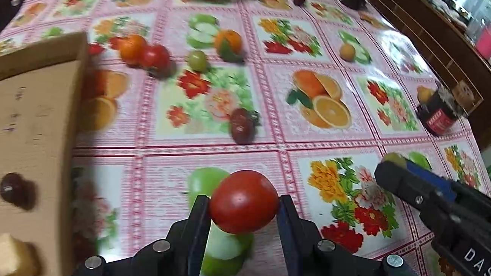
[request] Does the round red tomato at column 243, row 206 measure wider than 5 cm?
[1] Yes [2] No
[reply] 2
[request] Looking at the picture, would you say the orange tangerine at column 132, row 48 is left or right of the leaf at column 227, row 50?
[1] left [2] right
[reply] 1
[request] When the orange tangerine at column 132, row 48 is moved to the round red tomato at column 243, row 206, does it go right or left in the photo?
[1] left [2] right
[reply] 2
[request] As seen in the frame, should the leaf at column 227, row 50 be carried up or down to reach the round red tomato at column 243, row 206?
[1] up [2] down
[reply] 2
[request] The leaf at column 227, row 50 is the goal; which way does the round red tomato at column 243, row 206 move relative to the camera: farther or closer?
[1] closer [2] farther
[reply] 2
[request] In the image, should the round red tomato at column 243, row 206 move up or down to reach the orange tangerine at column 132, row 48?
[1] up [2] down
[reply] 1
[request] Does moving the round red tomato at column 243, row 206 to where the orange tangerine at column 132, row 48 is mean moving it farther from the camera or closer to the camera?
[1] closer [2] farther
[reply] 2
